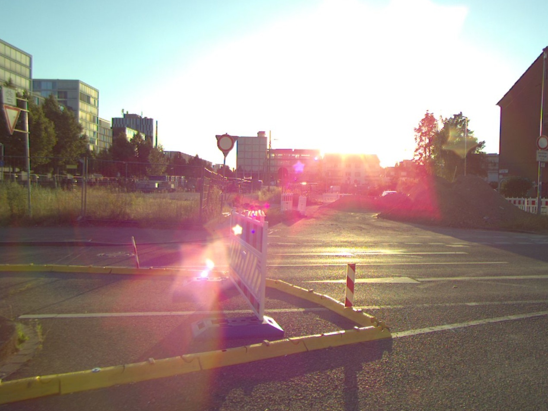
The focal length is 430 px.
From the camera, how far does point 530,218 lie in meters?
17.2

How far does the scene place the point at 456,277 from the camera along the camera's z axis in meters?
7.00

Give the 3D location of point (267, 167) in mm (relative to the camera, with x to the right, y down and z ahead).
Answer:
(-1008, -5421, 62279)

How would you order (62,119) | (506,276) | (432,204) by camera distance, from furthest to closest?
(62,119)
(432,204)
(506,276)

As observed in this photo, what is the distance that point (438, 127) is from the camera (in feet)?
201

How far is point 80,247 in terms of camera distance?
9.36m

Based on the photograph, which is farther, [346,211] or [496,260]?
[346,211]

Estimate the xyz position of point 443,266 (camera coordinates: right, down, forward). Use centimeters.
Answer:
(320, 110, 801)

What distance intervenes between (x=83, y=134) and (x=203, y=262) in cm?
6540

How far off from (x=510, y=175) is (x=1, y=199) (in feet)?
108

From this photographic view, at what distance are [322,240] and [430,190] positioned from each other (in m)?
11.5

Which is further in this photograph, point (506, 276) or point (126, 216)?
point (126, 216)

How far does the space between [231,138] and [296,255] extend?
22.1ft

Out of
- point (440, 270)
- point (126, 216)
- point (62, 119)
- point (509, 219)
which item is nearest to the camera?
point (440, 270)

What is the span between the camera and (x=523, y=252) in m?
9.95

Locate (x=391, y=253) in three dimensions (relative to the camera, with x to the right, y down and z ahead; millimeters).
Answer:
(2647, 1024, 9529)

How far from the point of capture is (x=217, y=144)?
570 inches

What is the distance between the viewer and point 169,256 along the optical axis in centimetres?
845

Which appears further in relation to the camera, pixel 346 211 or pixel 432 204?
pixel 346 211

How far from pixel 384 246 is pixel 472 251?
202 cm

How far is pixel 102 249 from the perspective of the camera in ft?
29.8

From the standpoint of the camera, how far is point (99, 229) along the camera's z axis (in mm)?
11656

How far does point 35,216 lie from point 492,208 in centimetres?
1926
